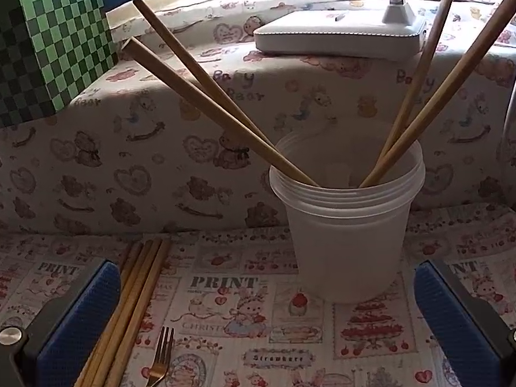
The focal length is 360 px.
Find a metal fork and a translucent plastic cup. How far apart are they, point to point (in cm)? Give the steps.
Metal fork: pixel (164, 348), depth ~ 21.4 cm
Translucent plastic cup: pixel (347, 231), depth ~ 19.3 cm
Offset in the image plane ~ 14.8 cm
Depth offset = 21.4 - 19.3 = 2.1 cm
Total distance = sqrt(offset in the image plane**2 + depth offset**2) = sqrt(14.8**2 + 2.1**2) = 14.9 cm
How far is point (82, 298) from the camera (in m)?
0.080
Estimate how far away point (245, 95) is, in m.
0.255
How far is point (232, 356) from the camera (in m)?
0.207
